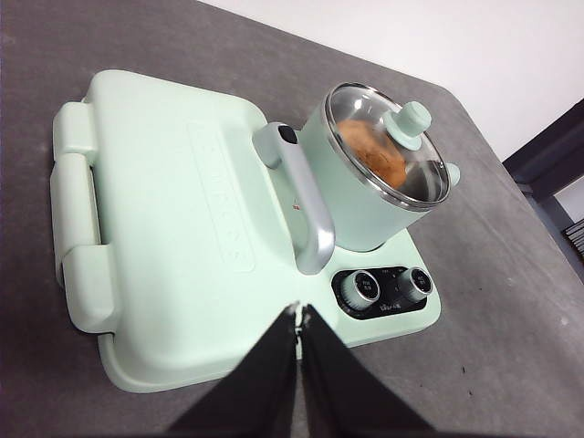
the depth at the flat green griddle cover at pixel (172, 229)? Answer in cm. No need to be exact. 29 centimetres
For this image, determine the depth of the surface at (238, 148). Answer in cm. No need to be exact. 38 centimetres
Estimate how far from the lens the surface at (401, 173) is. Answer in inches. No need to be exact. 17 inches
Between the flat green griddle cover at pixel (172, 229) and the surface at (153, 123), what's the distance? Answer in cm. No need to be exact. 10 centimetres
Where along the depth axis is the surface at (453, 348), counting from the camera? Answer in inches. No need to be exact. 21 inches
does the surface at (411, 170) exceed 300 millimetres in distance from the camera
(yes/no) yes
